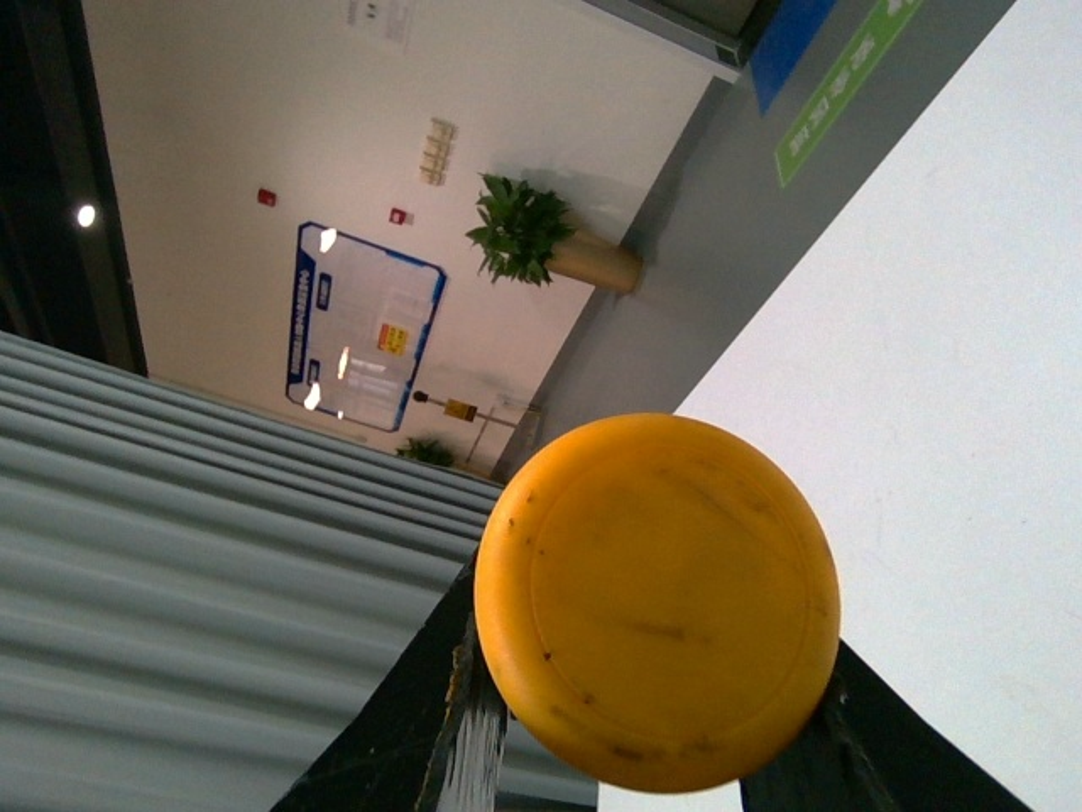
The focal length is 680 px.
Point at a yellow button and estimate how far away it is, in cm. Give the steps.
Location: (658, 596)
Edge pixels: (474, 603), (839, 603)
Apparent size = 839 - 474 = 365 px
Actual size ≈ 3.9 cm
Distance = focal length * actual size / apparent size = 680 * 3.9 / 365 = 7.3 cm
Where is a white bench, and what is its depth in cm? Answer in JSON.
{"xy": [947, 339], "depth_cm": 39.6}
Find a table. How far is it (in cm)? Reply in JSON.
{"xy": [947, 305], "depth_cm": 40.4}
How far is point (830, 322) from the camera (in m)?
0.520
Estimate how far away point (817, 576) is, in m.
0.072
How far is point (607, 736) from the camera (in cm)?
6.5
